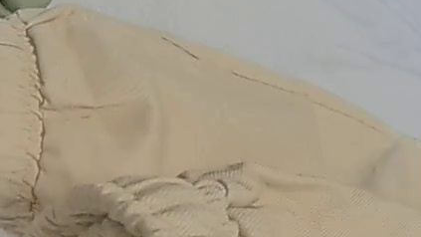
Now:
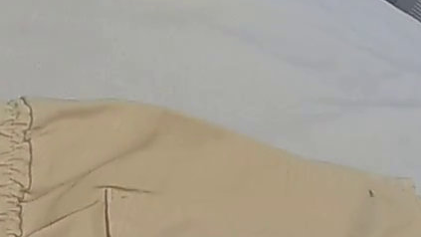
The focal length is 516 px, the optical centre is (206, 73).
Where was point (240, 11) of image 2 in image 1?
out of view
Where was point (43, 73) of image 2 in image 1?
out of view
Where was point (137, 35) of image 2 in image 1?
out of view
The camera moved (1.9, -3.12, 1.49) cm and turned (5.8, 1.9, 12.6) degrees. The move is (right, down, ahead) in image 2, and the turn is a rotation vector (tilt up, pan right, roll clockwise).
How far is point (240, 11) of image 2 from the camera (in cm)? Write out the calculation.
Match in image 1: out of view, so can't triangulate
Estimated depth: about 61.9 cm
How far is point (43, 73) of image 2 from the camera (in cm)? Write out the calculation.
Match in image 1: out of view, so can't triangulate
Estimated depth: about 33.7 cm
